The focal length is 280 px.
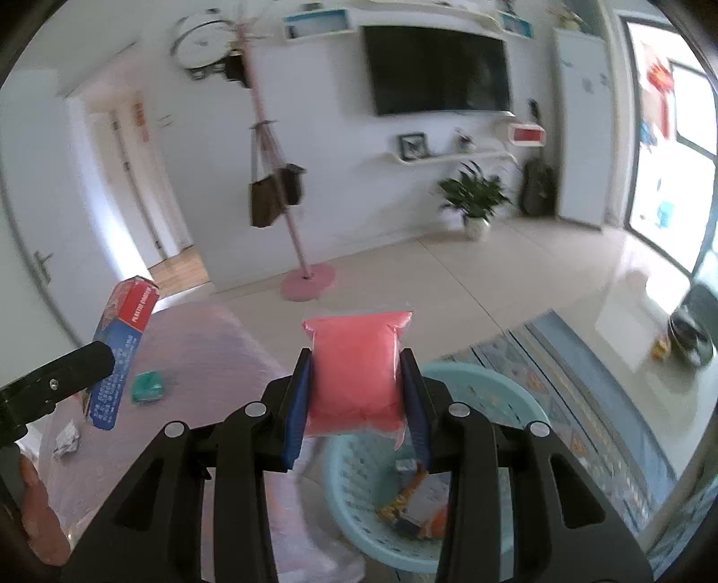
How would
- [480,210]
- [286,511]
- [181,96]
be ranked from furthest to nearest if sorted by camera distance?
1. [480,210]
2. [181,96]
3. [286,511]

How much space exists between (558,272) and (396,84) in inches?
57.90

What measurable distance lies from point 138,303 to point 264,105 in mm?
1569

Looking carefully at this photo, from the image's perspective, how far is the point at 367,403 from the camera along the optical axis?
9.4 cm

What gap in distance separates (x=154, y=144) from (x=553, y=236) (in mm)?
3832

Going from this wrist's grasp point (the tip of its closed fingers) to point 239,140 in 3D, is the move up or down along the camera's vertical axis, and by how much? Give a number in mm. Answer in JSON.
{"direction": "up", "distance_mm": 887}

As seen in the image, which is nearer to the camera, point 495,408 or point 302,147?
point 495,408

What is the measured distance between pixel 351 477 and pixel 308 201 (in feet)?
5.128

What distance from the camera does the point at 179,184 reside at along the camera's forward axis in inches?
51.95

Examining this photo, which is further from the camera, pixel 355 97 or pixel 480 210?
pixel 480 210

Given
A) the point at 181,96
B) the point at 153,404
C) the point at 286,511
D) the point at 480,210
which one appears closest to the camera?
the point at 286,511

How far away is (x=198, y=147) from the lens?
4.051ft

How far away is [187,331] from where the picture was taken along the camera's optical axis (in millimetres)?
351

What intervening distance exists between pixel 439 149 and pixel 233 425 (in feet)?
6.177

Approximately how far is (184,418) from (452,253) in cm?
170.4

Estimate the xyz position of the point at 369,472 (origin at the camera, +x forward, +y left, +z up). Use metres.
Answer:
(0.341, -0.017, -0.264)

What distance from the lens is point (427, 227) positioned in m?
1.889

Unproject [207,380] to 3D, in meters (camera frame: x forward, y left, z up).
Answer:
(0.275, 0.175, -0.103)

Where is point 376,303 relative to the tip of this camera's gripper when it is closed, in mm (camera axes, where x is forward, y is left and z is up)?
(1311, -94, -26)

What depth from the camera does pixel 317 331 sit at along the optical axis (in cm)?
12.0

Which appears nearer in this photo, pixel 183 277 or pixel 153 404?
pixel 153 404

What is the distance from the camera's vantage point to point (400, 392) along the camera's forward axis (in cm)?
9.8

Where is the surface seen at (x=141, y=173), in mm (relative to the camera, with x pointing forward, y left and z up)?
(2065, 2320, 1265)

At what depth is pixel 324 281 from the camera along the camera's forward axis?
5.349ft

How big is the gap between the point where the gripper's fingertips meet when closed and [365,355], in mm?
26

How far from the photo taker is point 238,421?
6.8 cm

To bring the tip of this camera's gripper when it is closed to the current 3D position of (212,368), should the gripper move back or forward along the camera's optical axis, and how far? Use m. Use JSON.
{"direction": "forward", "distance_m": 0.159}
